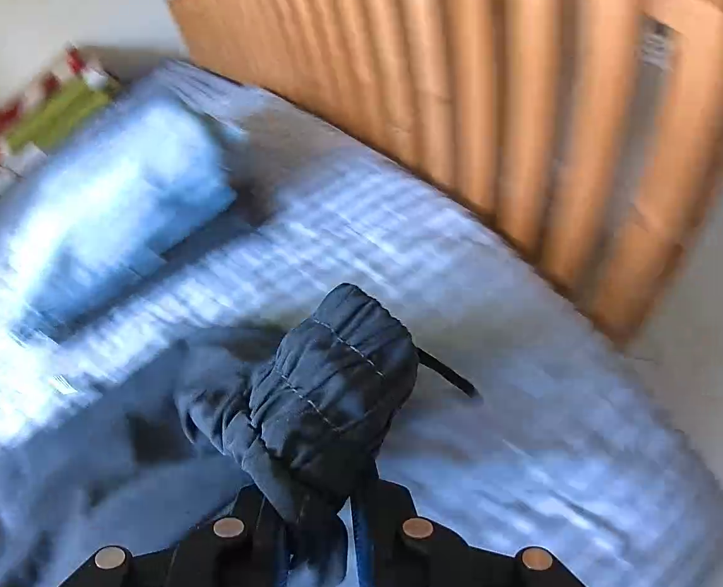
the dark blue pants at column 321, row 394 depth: 0.096 m
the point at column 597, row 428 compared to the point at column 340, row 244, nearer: the point at column 597, row 428
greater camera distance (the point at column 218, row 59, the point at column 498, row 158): the point at column 218, row 59
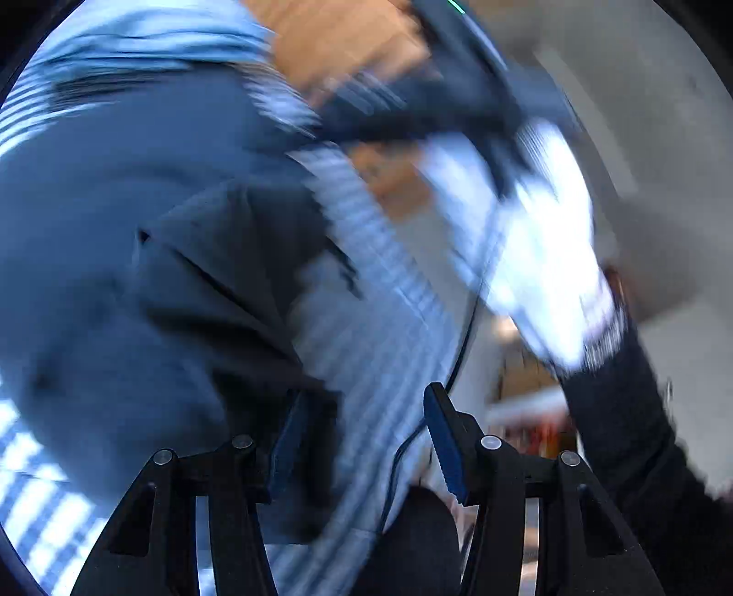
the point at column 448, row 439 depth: 0.079 m
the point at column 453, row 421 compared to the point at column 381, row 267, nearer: the point at column 453, row 421
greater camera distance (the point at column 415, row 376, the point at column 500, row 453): the point at column 415, row 376
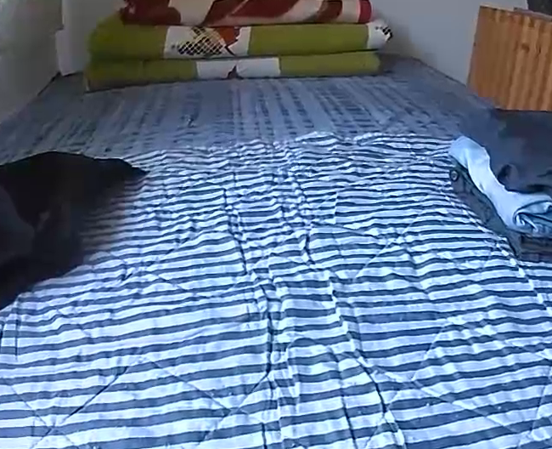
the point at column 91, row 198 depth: 0.701 m
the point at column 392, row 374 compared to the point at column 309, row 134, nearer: the point at column 392, row 374
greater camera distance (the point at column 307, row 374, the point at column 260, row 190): the point at column 260, row 190
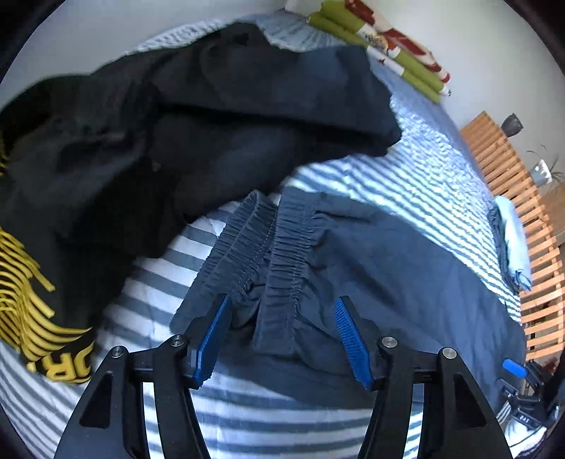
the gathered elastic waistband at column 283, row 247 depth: 0.156 m
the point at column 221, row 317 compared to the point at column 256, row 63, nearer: the point at column 221, row 317
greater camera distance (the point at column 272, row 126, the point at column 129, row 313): the point at column 272, row 126
